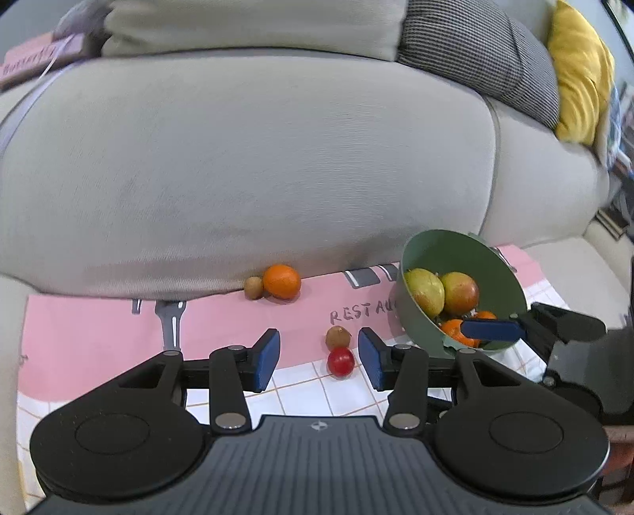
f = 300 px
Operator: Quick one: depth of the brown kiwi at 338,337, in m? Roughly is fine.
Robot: 0.30
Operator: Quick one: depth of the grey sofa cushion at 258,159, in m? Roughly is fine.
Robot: 0.28
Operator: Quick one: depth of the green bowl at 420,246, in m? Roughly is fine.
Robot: 0.38
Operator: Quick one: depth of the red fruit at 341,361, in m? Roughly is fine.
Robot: 0.27
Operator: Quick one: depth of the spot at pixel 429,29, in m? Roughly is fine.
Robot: 0.30
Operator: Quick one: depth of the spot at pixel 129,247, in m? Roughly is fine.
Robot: 0.27
